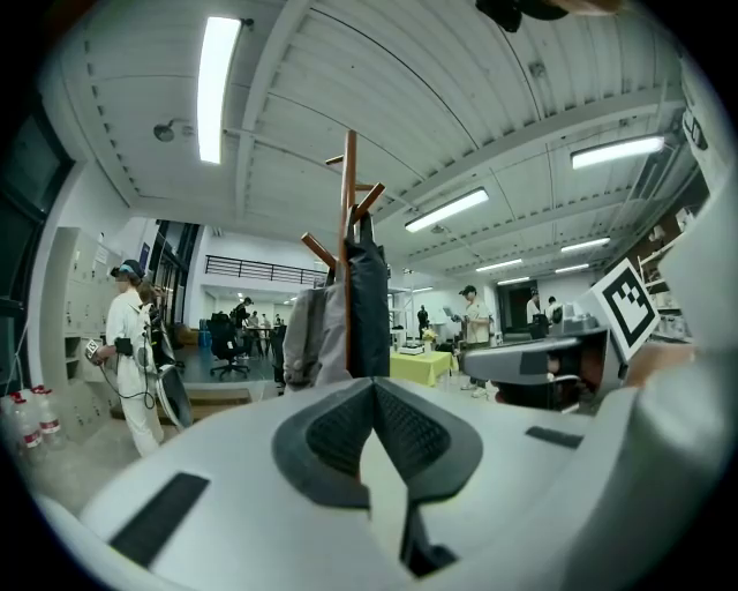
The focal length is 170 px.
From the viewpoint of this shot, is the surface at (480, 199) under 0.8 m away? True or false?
False
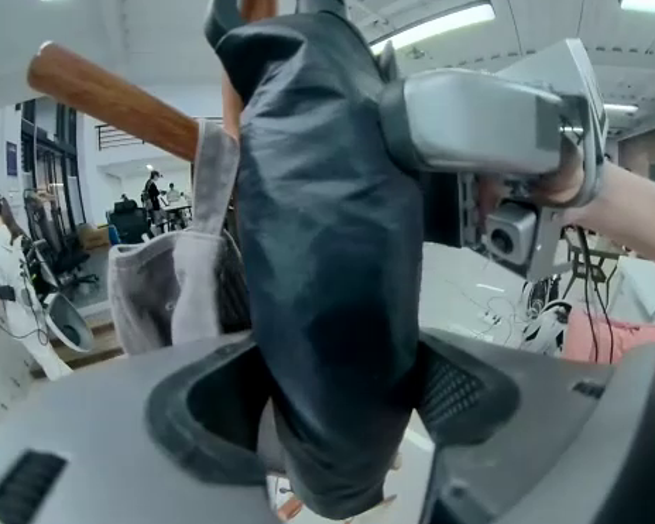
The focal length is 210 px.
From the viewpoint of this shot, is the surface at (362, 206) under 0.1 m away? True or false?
True
